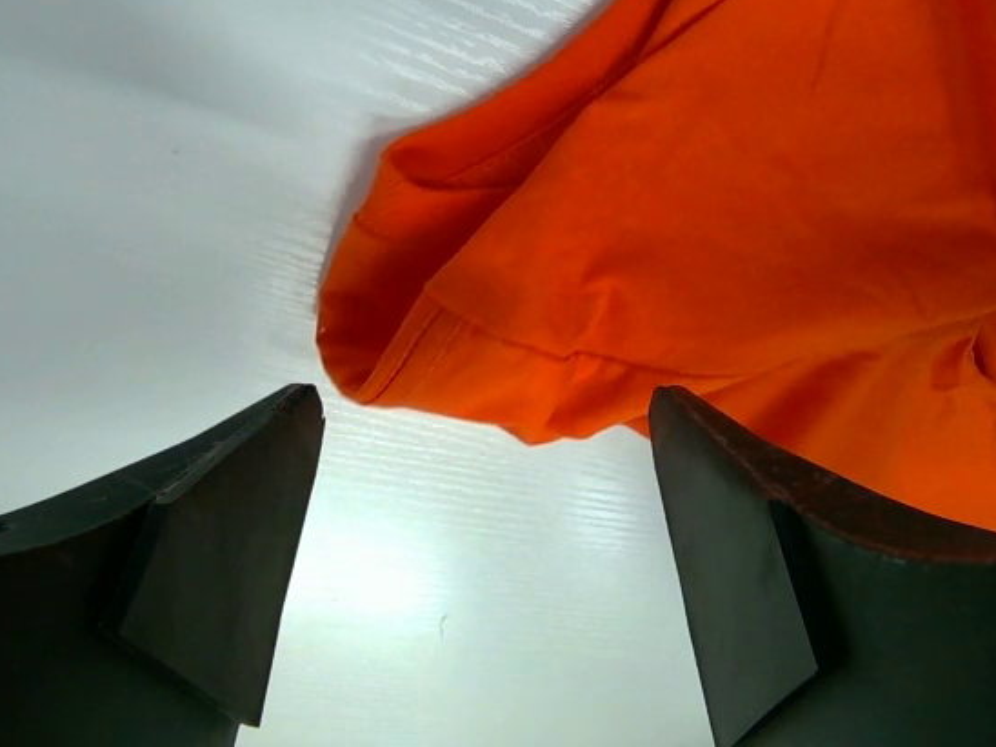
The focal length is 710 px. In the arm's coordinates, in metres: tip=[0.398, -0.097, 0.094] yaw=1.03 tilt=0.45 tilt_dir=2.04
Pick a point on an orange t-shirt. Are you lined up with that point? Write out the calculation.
Orange t-shirt: pixel (786, 193)
Where the gripper would land: (435, 278)
Error right in the picture ≈ 0.111 m
Error up in the picture ≈ 0.014 m
Picture right, in the arm's axes = (cos(yaw), sin(yaw)) = (cos(1.03), sin(1.03)) = (0.515, 0.857)
Picture up, in the arm's axes = (-sin(yaw), cos(yaw)) = (-0.857, 0.515)
Move = error right × picture right + error up × picture up = 0.111 × (0.515, 0.857) + 0.014 × (-0.857, 0.515) = (0.045, 0.102) m
Target = tip + move = (0.398, -0.097) + (0.045, 0.102) = (0.443, 0.005) m
Distance to move = √(0.045² + 0.102²) = 0.111 m
Lined up (within 0.02 m)? 0.111 ≥ 0.02, so no
